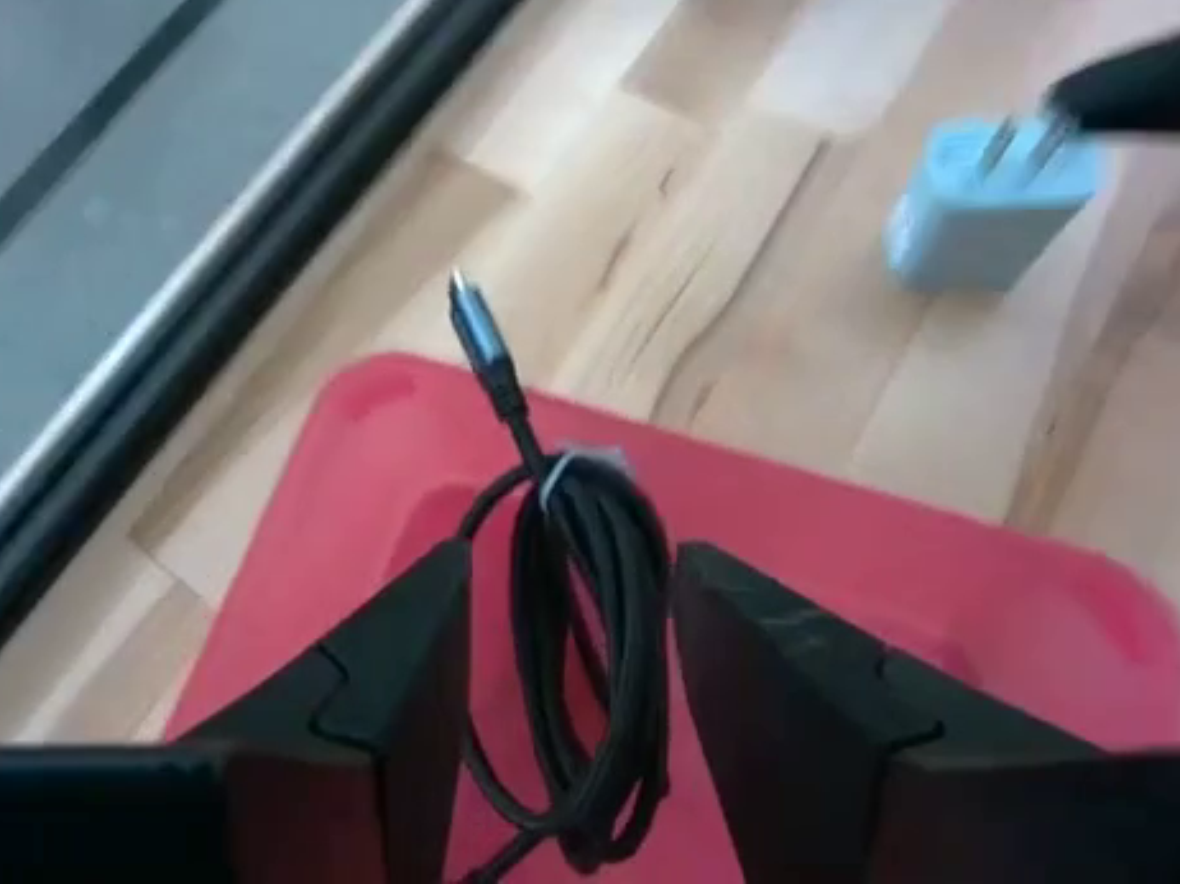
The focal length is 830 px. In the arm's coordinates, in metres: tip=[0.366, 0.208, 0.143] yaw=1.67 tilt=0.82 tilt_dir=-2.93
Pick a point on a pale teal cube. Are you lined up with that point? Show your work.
Pale teal cube: at (984, 200)
Spot straight below the gripper: (589, 656)
Error right in the picture ≈ 0.110 m
Error up in the picture ≈ 0.120 m
Picture right, in the arm's axes = (cos(yaw), sin(yaw)) = (cos(1.67), sin(1.67)) = (-0.099, 0.995)
Picture up, in the arm's axes = (-sin(yaw), cos(yaw)) = (-0.995, -0.099)
Move = error right · picture right + error up · picture up = 0.110 · (-0.099, 0.995) + 0.120 · (-0.995, -0.099) = (-0.130, 0.098) m
New position = tip + move = (0.366, 0.208) + (-0.130, 0.098) = (0.236, 0.306) m
Distance to move = √((-0.130)² + 0.098²) = 0.163 m
Lined up (within 0.02 m)? 0.163 ≥ 0.02, so no
